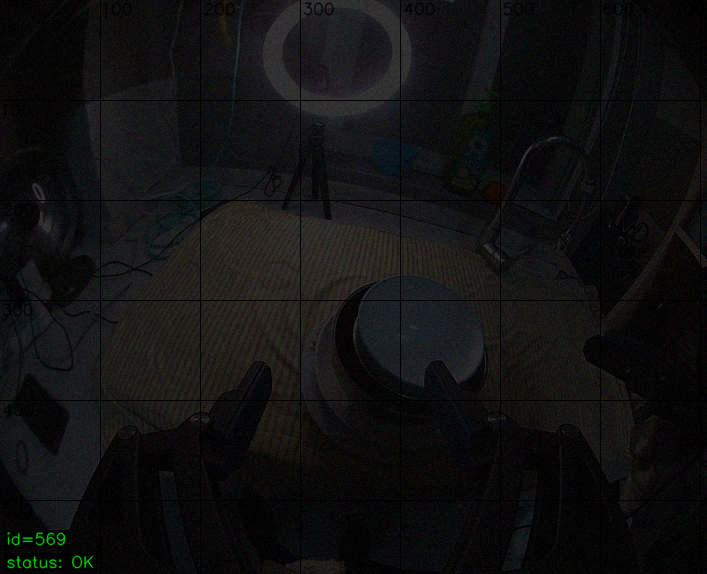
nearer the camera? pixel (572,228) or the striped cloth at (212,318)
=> The striped cloth at (212,318)
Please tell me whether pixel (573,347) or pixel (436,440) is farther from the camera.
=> Pixel (573,347)
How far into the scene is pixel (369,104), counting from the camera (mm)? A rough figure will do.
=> 410 millimetres
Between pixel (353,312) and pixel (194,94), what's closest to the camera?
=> Pixel (353,312)
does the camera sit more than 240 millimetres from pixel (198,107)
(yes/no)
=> Yes
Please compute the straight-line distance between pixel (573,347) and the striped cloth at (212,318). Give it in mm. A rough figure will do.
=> 613 millimetres
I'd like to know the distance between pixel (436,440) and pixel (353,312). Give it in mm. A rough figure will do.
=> 144 millimetres
